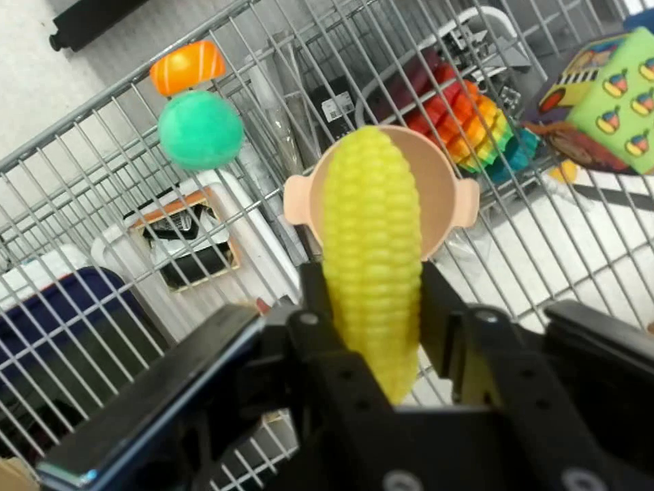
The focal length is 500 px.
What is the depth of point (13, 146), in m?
1.131
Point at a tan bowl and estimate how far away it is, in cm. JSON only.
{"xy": [302, 191], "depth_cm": 39.5}
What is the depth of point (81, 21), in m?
1.001
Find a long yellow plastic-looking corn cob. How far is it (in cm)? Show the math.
Pixel: (371, 264)
Edge pixels: (323, 265), (420, 263)
Size in pixels = sqrt((420 - 323)^2 + (265 - 263)^2) = 97 px
Physical size ≈ 3.0 cm
Distance from the camera = focal length * physical size / size in pixels = 500 * 3.0 / 97 = 15.5 cm
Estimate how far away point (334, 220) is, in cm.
15.4
